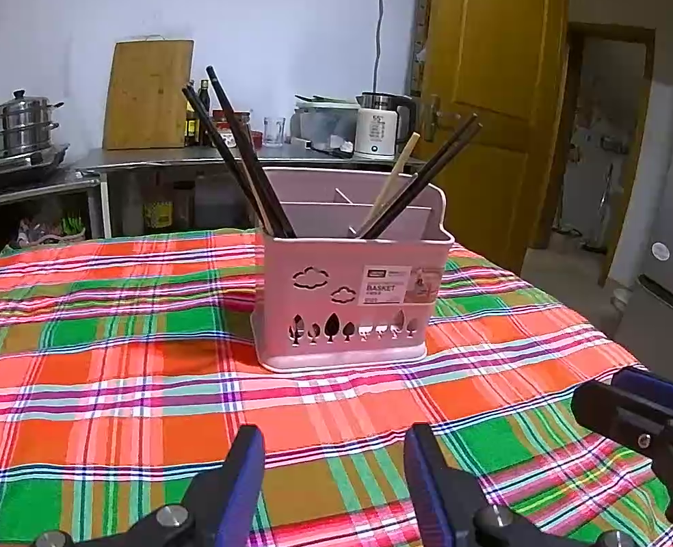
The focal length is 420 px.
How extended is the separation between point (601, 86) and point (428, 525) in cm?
399.0

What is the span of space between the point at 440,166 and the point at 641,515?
27.4 centimetres

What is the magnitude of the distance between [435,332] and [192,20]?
1.586 meters

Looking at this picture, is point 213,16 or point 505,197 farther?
point 505,197

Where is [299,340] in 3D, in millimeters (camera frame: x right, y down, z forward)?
(-28, 51, 319)

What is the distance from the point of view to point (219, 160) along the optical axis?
1213 millimetres

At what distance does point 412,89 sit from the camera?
1.844 metres

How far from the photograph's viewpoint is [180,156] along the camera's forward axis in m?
1.256

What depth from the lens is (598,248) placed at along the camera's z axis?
3.511m

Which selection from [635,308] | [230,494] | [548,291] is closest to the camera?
[230,494]

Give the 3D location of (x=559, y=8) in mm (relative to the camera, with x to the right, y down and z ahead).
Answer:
(1076, -1345, 1555)

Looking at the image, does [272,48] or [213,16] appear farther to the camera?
[272,48]

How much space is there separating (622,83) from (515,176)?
6.740ft

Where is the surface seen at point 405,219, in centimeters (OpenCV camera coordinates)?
(5.7, -4.6, 34.7)

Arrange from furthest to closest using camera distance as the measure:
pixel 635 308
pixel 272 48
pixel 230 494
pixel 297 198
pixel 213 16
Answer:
pixel 272 48 → pixel 213 16 → pixel 635 308 → pixel 297 198 → pixel 230 494

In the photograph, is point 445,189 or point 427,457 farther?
point 445,189

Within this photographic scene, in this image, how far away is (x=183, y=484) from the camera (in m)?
0.207

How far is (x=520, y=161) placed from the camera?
182.7cm

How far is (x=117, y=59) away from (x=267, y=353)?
1.536m

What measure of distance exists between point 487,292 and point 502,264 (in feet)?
5.662

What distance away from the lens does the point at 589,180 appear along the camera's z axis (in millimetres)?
3379

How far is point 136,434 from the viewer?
0.766 feet

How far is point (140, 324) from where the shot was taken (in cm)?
34.4
